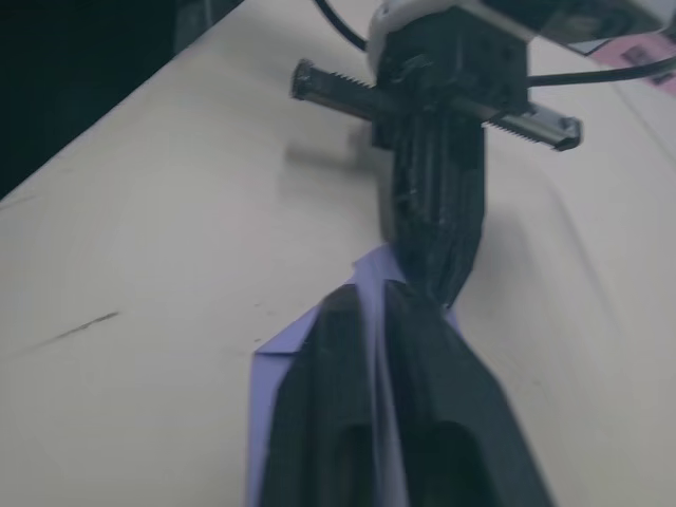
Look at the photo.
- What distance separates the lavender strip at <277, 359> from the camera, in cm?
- ~11.8 cm
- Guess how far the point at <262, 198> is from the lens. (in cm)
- ~15.1 cm
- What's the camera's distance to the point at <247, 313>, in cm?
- ~12.3 cm
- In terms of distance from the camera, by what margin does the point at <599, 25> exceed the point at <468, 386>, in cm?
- ~6.4 cm
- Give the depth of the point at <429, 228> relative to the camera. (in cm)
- ~13.4 cm
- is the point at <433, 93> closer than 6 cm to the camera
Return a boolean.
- false
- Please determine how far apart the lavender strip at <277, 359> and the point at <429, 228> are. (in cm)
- ~6.2 cm
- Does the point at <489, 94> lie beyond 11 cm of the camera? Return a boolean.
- true
